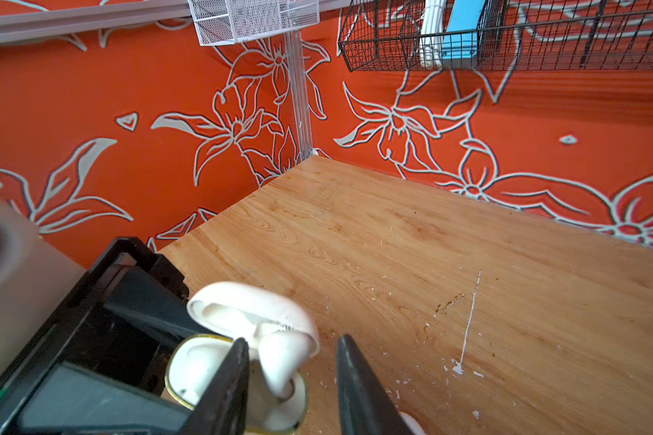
**From the camera's perspective, does the charging case at pixel (233,308) sit right or left of the hand?**
left

**If the charging case at pixel (233,308) had to go to where the earbud at pixel (285,347) is, what would the move be in the camera's left/right, up/down and forward/back directions? I need it in cm. Count right and up and forward as positive.**
(2.0, -0.7, -1.2)

